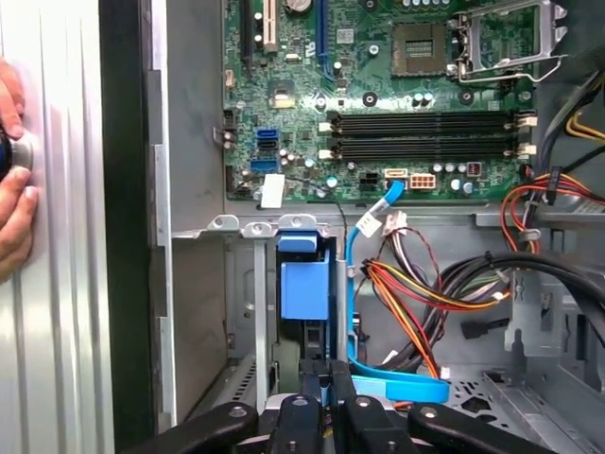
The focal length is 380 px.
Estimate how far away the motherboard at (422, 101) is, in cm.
30.1
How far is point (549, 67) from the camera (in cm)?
26.7
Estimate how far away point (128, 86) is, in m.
0.156
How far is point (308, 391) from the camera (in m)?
0.129
